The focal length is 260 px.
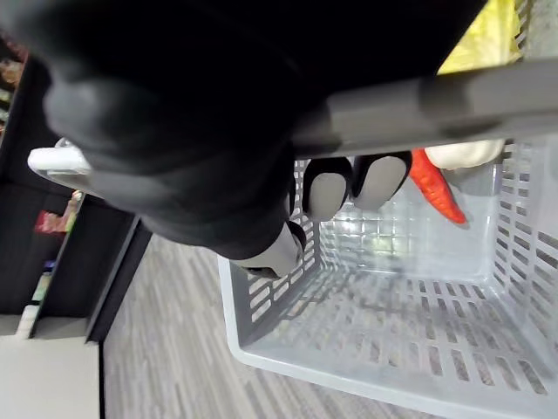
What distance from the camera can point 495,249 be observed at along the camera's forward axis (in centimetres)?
27.4

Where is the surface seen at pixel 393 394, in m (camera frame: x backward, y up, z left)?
(-0.192, -0.127, -0.089)

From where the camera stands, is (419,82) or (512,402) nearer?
(419,82)

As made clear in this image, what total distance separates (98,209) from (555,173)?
7.293ft

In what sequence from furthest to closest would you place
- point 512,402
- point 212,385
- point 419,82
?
point 212,385 → point 512,402 → point 419,82

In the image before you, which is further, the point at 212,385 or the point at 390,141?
the point at 212,385

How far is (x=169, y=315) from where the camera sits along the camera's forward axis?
1389mm

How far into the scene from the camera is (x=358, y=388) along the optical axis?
0.666 feet

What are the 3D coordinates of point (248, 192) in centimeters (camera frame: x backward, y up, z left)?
(-6.2, 0.6, 0.6)

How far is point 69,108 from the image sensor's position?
4.8 cm

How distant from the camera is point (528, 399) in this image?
16.7 cm

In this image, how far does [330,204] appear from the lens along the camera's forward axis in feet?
0.342

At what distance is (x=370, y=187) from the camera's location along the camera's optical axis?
0.319 feet

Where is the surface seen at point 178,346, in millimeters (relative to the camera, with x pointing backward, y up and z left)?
(-1224, -585, 435)

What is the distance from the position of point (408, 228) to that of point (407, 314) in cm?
11.0

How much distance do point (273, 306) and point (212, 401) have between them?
0.896 metres

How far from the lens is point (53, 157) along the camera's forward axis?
11.6cm

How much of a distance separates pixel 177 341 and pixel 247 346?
1.164 m

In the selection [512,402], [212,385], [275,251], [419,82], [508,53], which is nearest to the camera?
[419,82]

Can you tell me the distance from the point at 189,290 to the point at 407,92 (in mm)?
1364

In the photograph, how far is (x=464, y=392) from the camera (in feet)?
0.603

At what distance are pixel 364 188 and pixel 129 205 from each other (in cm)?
7.7
